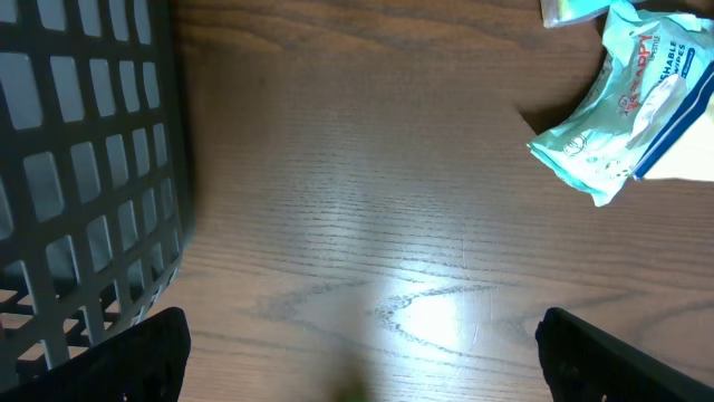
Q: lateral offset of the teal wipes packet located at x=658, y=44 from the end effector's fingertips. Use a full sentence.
The off-center distance of the teal wipes packet located at x=658, y=44 from the gripper centerline is 0.165 m right.
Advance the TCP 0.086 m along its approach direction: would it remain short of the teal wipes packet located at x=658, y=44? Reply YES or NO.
YES
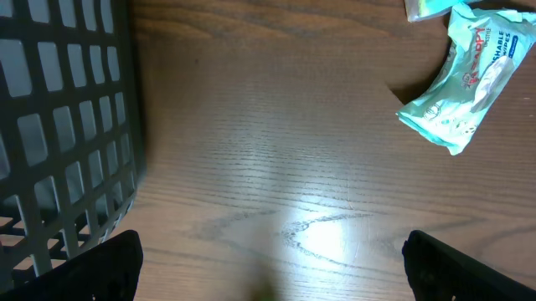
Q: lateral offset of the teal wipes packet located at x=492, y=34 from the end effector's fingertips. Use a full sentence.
The off-center distance of the teal wipes packet located at x=492, y=34 from the gripper centerline is 0.163 m right.
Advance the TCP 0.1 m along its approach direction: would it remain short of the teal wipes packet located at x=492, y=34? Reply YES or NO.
YES
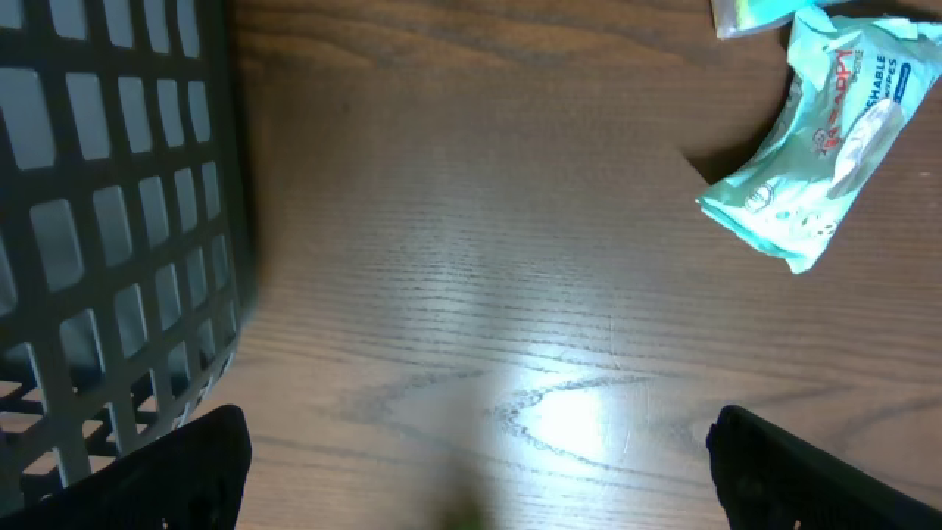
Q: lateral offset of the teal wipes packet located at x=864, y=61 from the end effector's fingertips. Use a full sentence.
The off-center distance of the teal wipes packet located at x=864, y=61 from the gripper centerline is 0.163 m right.
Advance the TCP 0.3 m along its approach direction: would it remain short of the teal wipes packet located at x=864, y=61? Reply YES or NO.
NO
